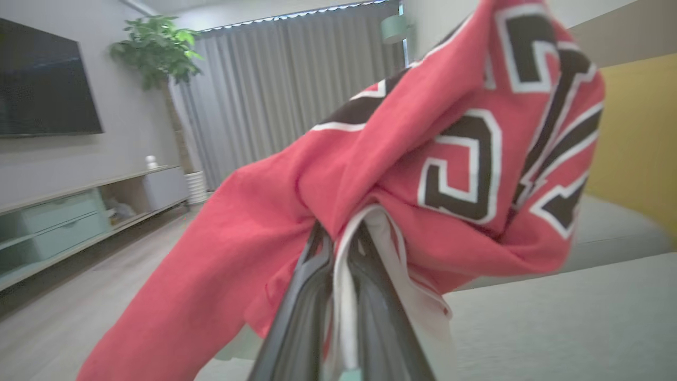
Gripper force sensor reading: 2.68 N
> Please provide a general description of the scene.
A gripper holds up a red fabric item with black and white lettering in what appears to be a living room. Behind it are a wall-mounted television above a low cabinet, a tall leafy plant, and closed grey curtains. Pale grey and yellow furnishings are visible on the right.
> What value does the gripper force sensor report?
The gripper force sensor reports 2.68 N.
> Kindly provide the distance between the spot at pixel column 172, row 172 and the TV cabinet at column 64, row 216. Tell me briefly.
Approximately 105 centimetres.
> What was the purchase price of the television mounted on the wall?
The photo cannot show that.
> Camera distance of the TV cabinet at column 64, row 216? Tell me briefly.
Maybe 144 centimetres.
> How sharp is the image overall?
Somewhat soft and blurry.
